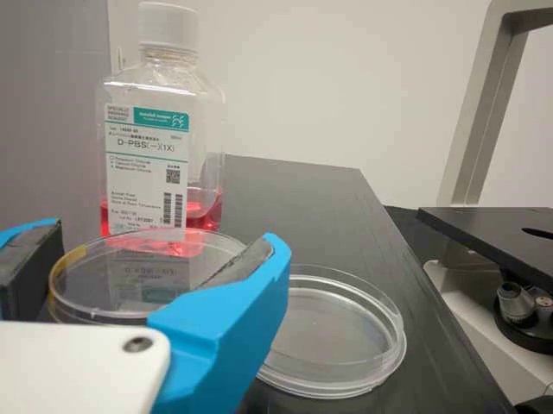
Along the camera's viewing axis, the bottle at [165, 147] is 24.8 cm out.
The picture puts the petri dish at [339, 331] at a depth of 20.7 cm.
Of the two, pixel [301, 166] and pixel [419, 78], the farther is pixel [419, 78].
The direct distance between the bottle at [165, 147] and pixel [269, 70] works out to 80.1 cm.
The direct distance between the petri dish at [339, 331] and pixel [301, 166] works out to 44.8 cm.
